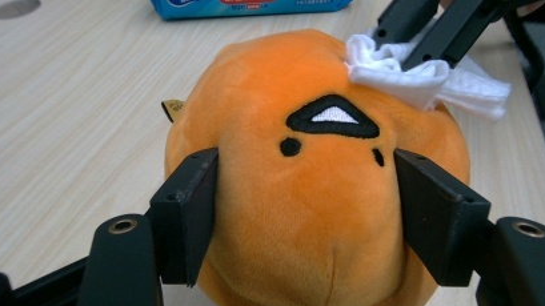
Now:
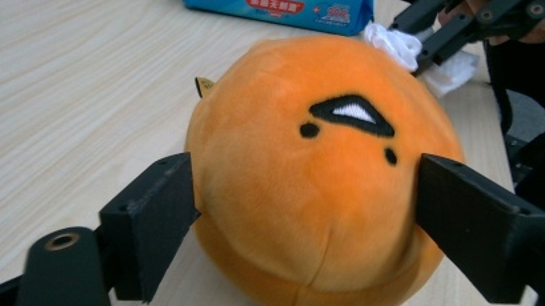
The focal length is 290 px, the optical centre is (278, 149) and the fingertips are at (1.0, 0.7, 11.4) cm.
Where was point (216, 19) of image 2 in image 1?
[195, 25]
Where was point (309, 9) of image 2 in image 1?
out of view
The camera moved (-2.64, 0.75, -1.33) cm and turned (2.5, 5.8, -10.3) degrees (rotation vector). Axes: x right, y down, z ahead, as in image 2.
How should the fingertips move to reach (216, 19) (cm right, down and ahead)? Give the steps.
Same point in image 1: (195, 25)
Lens distortion: small
Corrected for the turn = (195, 25) rotated by (-2.5, -5.8, 10.3) degrees = (187, 21)
Disparity in x = 187 − 216 = -29 px
Pixels from centre = 187 − 278 = -91 px
Depth = (focal length × move right − pixels from centre × move ahead) / disparity = (290 × (-2.64) − (-91) × (-1.33)) / (-29) = (-765.6 − 121.03) / (-29) = -886.63 / (-29) = 30.6 cm
Right of the camera = (x − centre x) × depth / focal length = (216 − 278) × 30.6 / 290 = -6.5 cm
Down from the camera = (y − centre y) × depth / focal length = (19 − 149) × 30.6 / 290 = -13.7 cm
From the fingertips = (right, down, depth) − fingertips = (-6.5, -13.7, 30.6) − (1.0, 0.7, 11.4) = (-7.5, -14.4, 19.2) cm
Is that point where the fingertips would close? no
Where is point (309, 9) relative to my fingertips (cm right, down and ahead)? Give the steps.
Same point in image 1: out of view, so can't triangulate
Depth by eye ≈ 30.1 cm
Right of the camera = (x − centre x) × depth / focal length = (309 − 278) × 30.1 / 290 = 3.2 cm
Down from the camera = (y − centre y) × depth / focal length = (9 − 149) × 30.1 / 290 = -14.5 cm
From the fingertips = (right, down, depth) − fingertips = (3.2, -14.5, 30.1) − (1.0, 0.7, 11.4) = (2.2, -15.2, 18.7) cm
Is that point where the fingertips would close? no
